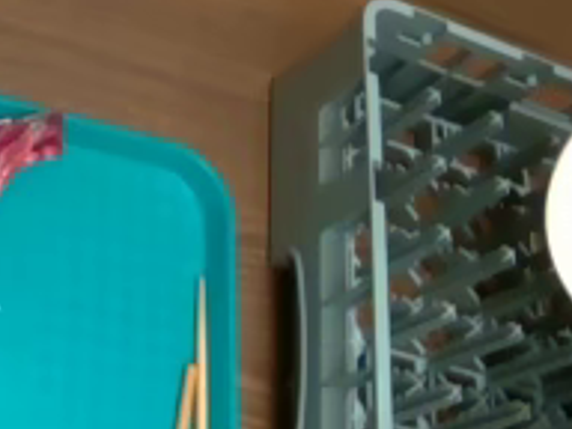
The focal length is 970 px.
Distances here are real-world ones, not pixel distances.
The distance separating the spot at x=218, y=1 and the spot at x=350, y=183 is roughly 20.8 centimetres.
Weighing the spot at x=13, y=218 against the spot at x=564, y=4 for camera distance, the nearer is the spot at x=13, y=218.
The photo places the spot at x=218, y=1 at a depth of 76.2 centimetres.
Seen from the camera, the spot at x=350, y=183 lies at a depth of 64.3 centimetres.
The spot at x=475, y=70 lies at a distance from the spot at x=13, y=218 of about 36.4 centimetres.
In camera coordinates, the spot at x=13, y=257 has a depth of 57.3 centimetres.
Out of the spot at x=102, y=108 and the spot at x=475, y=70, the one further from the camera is the spot at x=475, y=70.
